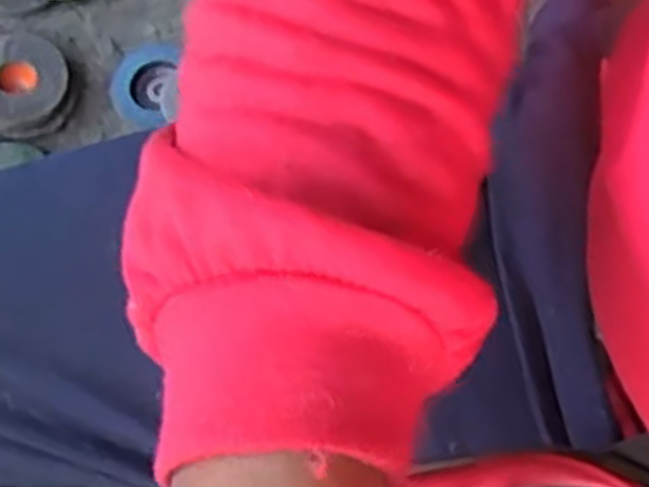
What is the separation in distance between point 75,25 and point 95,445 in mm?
743

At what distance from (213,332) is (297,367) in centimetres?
2.1

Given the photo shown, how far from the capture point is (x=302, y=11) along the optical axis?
8.80 inches

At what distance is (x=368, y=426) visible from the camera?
7.33 inches

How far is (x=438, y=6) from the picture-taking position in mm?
229

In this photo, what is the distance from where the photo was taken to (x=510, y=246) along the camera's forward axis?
1.171 ft

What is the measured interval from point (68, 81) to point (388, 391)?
0.90 metres

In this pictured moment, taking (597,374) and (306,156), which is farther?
(597,374)

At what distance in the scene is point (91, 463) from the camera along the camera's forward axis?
40.1 centimetres

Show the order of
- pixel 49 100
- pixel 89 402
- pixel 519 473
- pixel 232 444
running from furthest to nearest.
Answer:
pixel 49 100 → pixel 89 402 → pixel 519 473 → pixel 232 444

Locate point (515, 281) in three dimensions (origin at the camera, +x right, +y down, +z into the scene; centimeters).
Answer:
(7.0, 1.4, 35.5)

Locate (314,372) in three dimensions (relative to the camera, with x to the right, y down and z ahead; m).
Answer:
(-0.002, 0.025, 0.188)

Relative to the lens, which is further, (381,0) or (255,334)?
(381,0)

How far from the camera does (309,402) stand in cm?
18.4

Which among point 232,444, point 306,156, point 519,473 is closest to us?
point 232,444

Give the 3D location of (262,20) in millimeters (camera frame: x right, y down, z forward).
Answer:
(-14, -50, 228)

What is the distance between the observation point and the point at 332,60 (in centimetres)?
21.9

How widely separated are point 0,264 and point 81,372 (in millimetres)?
53

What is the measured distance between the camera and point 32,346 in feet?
1.28

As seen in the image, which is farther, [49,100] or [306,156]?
[49,100]

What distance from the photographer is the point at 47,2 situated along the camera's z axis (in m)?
1.06

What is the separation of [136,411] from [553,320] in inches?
6.55

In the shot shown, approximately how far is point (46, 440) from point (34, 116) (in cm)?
64.7
